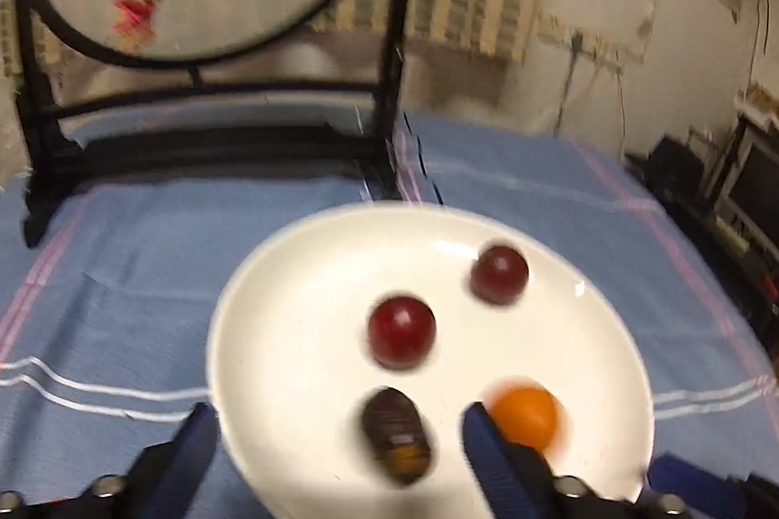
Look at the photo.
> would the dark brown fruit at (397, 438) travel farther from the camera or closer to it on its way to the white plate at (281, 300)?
farther
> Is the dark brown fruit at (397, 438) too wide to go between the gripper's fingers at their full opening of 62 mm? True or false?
false
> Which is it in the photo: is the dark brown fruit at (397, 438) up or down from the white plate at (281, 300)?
down
